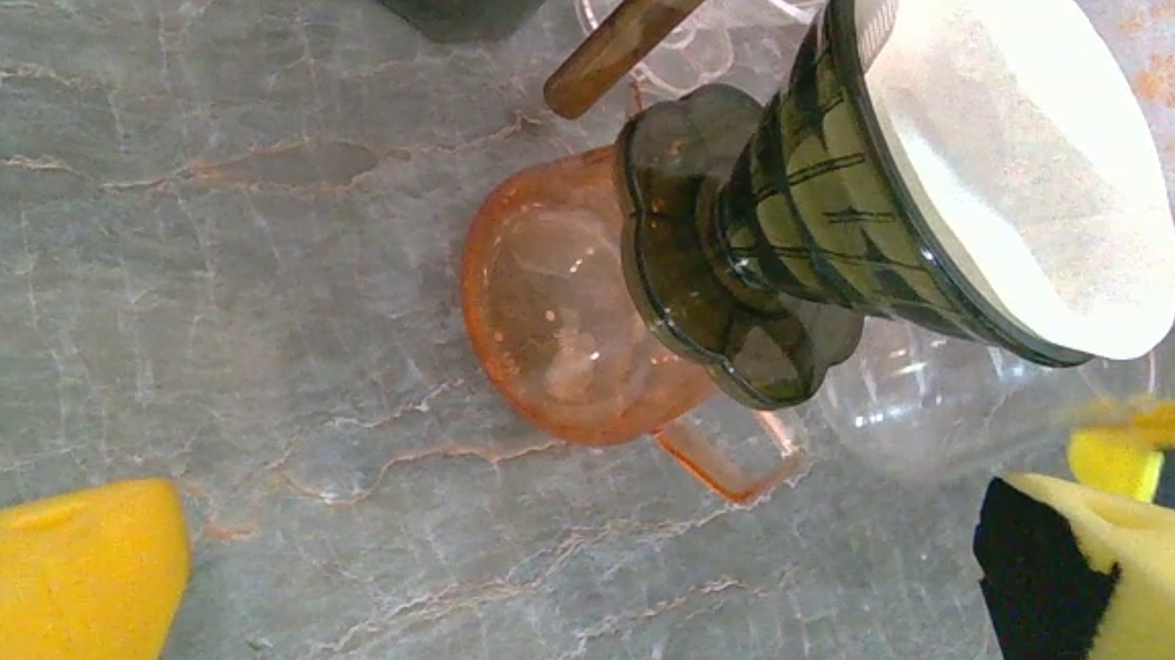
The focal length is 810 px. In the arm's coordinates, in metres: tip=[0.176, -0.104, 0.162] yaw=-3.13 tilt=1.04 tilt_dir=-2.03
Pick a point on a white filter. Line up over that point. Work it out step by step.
White filter: pixel (1020, 144)
Going straight down, the gripper lands at: (224, 555)
Offset right in the picture ≈ 0.089 m
Offset up in the picture ≈ 0.069 m
Picture right, in the arm's axes = (cos(yaw), sin(yaw)) = (cos(-3.13), sin(-3.13)) = (-1.000, -0.012)
Picture up, in the arm's axes = (-sin(yaw), cos(yaw)) = (0.012, -1.000)
Move = offset right × picture right + offset up × picture up = 0.089 × (-1.000, -0.012) + 0.069 × (0.012, -1.000) = (-0.088, -0.070) m
Target = tip + move = (0.176, -0.104) + (-0.088, -0.070) = (0.088, -0.174) m
Distance to move = √((-0.088)² + (-0.070)²) = 0.112 m
Lined up before the move (within 0.02 m)? 0.112 ≥ 0.02, so no
